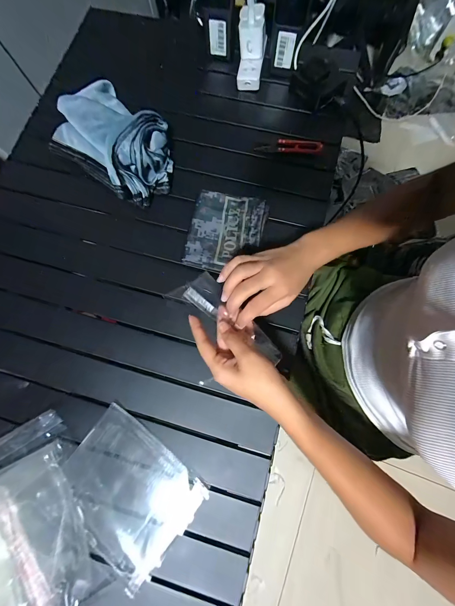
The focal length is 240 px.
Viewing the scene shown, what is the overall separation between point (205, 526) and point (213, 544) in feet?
0.07

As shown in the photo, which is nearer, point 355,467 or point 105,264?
point 355,467

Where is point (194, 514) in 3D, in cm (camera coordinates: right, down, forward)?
(-4.4, 28.1, 32.0)

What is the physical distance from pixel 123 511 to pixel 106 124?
1.908 ft

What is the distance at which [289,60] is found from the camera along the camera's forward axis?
0.45 meters

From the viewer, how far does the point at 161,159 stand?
0.39 m

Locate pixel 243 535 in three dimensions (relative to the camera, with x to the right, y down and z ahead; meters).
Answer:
(0.021, 0.302, 0.313)

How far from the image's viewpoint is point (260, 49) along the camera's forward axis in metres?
0.43

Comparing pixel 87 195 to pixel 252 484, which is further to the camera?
pixel 87 195

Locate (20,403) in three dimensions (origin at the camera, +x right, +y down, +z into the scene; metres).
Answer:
(-0.304, 0.149, 0.355)

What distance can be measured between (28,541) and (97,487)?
0.10 m

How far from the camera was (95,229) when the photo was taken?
0.41 m

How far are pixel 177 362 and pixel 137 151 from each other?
1.067ft

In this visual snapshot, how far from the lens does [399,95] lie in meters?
0.95

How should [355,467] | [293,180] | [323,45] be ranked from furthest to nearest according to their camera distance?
[323,45]
[293,180]
[355,467]

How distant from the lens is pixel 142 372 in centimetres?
35.9

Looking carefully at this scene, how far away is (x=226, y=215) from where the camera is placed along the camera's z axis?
1.292 feet

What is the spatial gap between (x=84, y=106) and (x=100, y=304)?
346mm

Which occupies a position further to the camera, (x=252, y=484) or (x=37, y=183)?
(x=37, y=183)

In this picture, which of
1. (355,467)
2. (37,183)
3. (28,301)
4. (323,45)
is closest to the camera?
(355,467)

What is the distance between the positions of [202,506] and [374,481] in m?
0.22

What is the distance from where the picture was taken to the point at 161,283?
15.27 inches

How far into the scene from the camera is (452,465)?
18.1cm
